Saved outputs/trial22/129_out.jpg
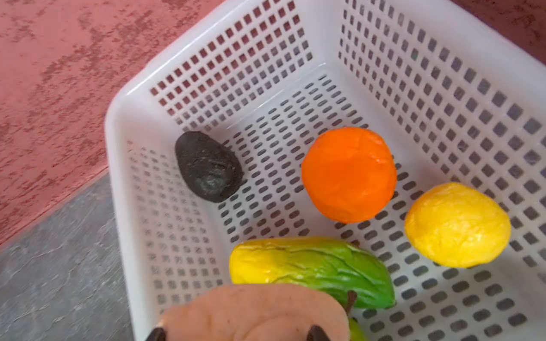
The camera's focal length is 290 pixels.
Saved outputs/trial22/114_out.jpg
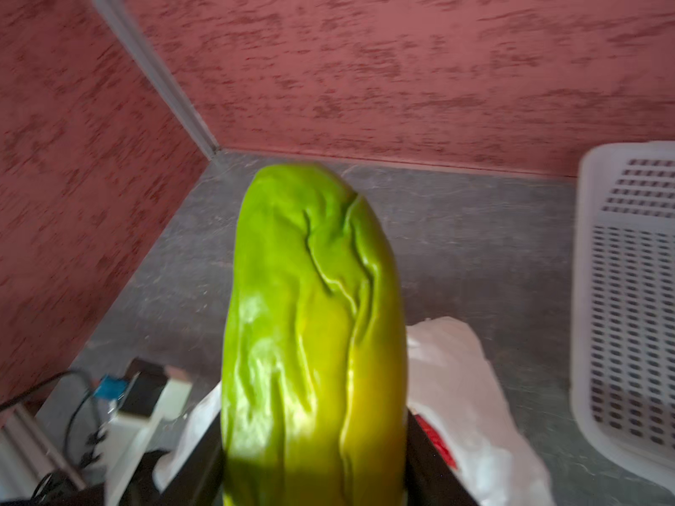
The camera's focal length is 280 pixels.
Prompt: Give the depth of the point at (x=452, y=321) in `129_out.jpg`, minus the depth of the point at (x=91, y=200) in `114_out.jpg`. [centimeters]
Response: -37.0

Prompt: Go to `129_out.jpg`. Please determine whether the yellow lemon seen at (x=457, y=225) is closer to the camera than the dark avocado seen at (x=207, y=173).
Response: yes

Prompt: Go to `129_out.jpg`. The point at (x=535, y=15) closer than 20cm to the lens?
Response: no

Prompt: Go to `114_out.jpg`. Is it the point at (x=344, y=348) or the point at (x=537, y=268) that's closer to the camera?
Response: point at (x=344, y=348)

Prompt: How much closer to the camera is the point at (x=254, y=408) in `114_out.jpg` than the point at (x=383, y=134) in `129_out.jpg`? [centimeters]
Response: 21.8

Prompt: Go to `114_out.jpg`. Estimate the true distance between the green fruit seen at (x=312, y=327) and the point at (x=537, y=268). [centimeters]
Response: 48.4

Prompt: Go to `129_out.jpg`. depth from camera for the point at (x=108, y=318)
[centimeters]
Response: 30.2

